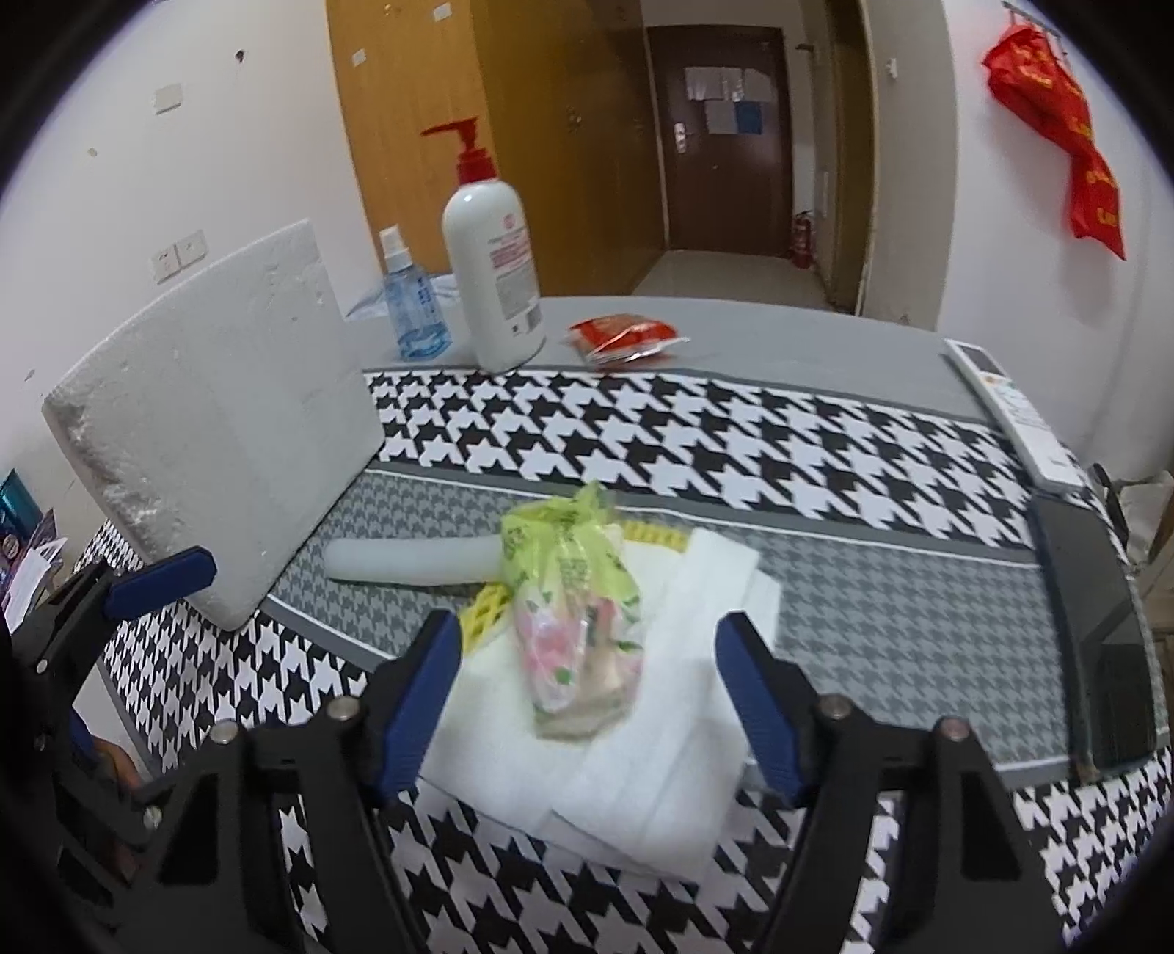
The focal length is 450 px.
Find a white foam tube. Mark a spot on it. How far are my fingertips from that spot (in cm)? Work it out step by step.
Where the fingertips would meet: pixel (591, 624), depth ≈ 12.9 cm
White foam tube: pixel (412, 562), depth ≈ 19.1 cm
Forward = object depth − fingertip depth = 19.1 − 12.9 = 6.2 cm
Right of the fingertips ≈ -8.0 cm
Down from the fingertips ≈ -0.8 cm
Total distance = √(forward² + right² + down²) = √(6.2² + (-8.0)² + (-0.8)²) = 10.2 cm
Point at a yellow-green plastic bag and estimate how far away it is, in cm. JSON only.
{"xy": [580, 610], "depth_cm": 12.6}
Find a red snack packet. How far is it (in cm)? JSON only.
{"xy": [624, 336], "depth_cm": 30.0}
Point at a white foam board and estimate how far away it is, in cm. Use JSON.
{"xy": [221, 434], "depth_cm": 16.1}
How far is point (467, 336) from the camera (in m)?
0.406
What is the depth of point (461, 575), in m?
0.183
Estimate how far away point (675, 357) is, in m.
0.317
